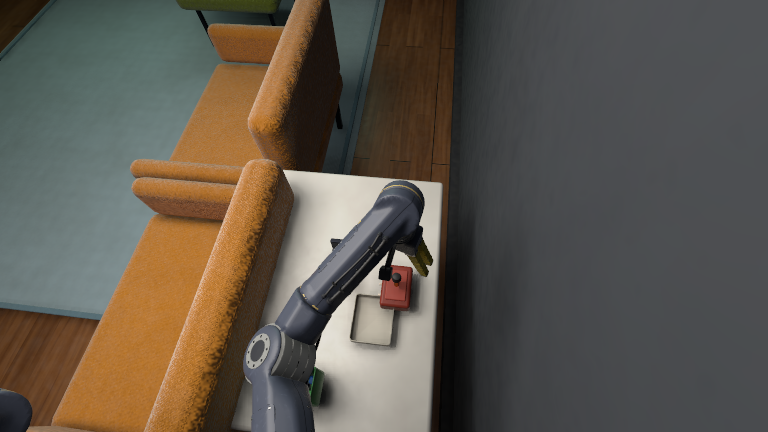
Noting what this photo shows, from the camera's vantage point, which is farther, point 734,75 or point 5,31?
point 5,31

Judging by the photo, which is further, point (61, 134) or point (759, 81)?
point (61, 134)

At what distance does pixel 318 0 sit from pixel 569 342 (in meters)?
1.633

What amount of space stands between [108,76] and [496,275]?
317.9 centimetres

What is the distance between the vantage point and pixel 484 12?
1.672m

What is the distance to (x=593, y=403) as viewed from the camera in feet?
1.428

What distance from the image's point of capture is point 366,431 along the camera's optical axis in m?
0.946

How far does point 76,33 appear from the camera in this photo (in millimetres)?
2981

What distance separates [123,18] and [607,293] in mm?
4022

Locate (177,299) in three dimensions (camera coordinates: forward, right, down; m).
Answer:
(1.423, -0.814, 0.329)

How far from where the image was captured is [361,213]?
1.262 metres

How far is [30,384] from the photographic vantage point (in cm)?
170.0

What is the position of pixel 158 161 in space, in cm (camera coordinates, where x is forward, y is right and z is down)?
(149.8, -93.6, -22.6)

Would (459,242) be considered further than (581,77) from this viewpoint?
Yes

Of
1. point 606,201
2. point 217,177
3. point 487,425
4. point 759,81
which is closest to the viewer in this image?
point 759,81

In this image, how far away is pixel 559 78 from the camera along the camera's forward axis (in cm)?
64.5

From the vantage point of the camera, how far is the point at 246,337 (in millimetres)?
1007

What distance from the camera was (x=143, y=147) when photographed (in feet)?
7.758

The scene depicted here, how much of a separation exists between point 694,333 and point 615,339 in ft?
0.383

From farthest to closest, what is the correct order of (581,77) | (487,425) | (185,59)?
(185,59) > (487,425) > (581,77)

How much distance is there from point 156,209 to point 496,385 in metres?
1.483

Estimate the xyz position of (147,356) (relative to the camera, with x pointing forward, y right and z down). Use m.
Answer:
(1.322, -0.867, 0.515)

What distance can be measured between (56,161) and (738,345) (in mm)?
3178
